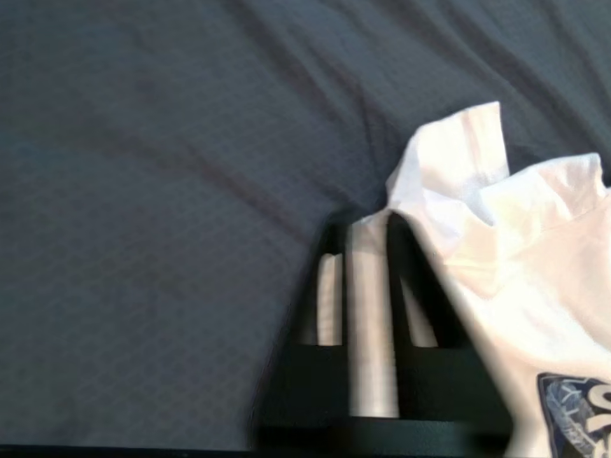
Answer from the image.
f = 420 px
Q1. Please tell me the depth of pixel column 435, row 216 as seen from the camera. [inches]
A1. approx. 9 inches

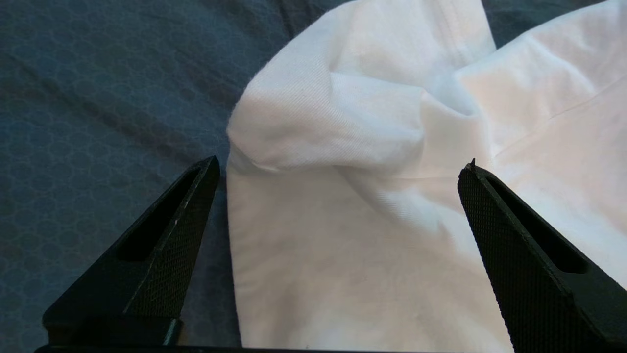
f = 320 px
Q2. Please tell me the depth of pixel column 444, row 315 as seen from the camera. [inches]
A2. approx. 5 inches

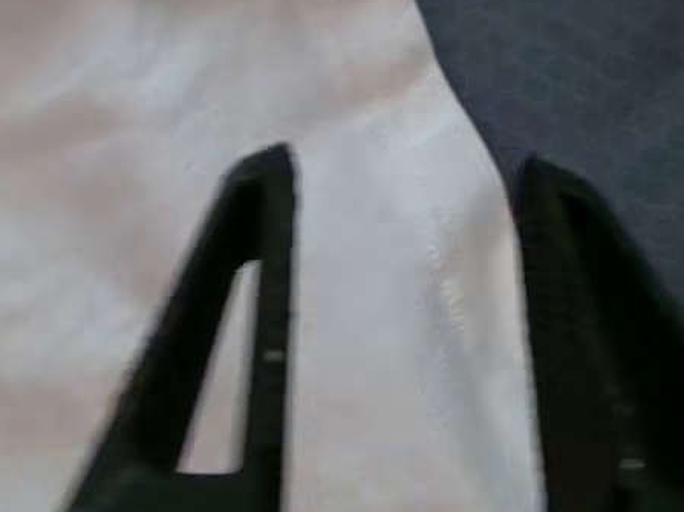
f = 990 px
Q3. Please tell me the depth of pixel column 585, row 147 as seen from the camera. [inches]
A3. approx. 9 inches

